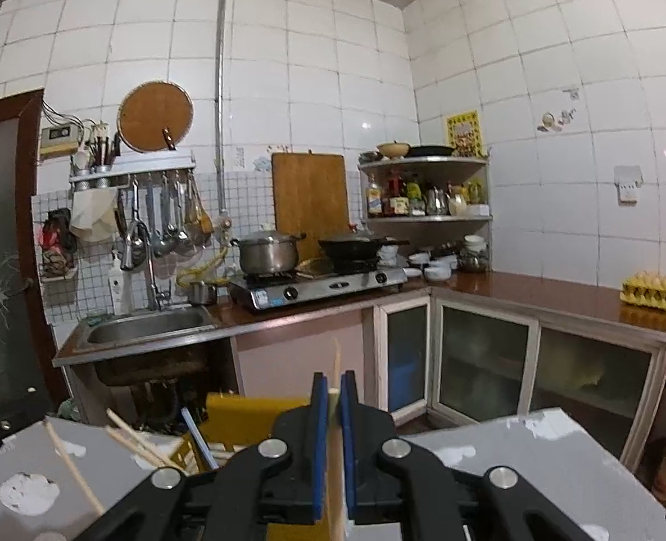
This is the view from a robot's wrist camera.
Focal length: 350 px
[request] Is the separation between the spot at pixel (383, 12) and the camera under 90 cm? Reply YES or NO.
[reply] NO
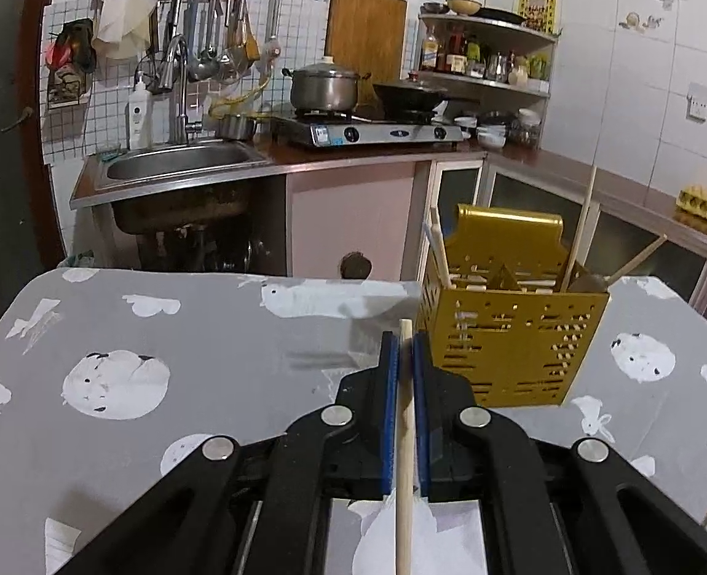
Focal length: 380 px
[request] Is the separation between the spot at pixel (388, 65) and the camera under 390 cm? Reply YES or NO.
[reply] YES
